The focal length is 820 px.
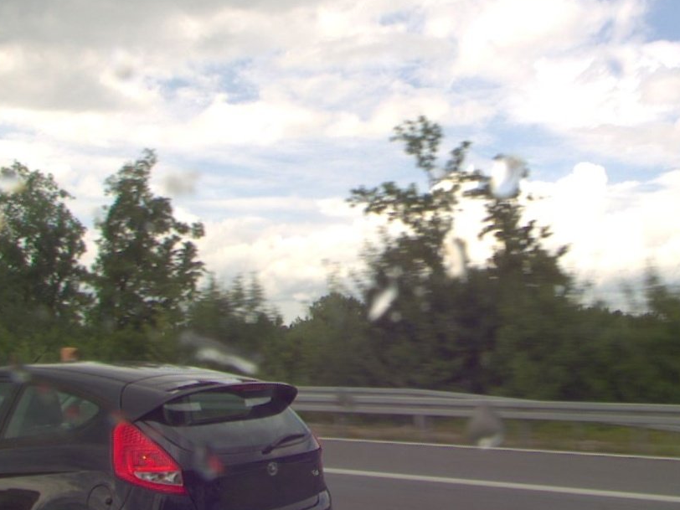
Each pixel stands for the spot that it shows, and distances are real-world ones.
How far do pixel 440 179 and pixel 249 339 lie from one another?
414 inches

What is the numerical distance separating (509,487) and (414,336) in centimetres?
1318

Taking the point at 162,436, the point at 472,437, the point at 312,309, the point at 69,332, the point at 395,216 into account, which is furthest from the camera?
the point at 69,332

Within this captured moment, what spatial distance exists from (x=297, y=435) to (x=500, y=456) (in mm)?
9484

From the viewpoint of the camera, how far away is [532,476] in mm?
10007

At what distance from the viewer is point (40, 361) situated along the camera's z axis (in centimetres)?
3021

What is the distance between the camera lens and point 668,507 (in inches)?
309

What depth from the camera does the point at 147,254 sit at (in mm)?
41853

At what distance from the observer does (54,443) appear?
4507 mm

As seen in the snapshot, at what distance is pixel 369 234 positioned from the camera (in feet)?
72.3

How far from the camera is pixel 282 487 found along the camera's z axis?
10.7ft

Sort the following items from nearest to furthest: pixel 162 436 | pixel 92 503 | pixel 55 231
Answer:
pixel 92 503 < pixel 162 436 < pixel 55 231

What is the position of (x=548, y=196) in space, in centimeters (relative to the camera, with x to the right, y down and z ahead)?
(777, -208, 3056)

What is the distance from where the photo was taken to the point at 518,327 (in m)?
20.2

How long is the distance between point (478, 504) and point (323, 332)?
46.5 feet

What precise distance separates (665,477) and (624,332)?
11.1 meters

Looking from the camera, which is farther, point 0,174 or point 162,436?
point 0,174

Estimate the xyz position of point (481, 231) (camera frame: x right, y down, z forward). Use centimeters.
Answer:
(491, -77, 2831)

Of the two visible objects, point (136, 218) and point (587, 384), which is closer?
point (587, 384)

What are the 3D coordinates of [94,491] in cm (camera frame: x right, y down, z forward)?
(-111, 103, 369)

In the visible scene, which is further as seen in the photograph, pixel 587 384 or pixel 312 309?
pixel 312 309

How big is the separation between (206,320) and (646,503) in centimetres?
1889

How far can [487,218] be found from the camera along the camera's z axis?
1126 inches
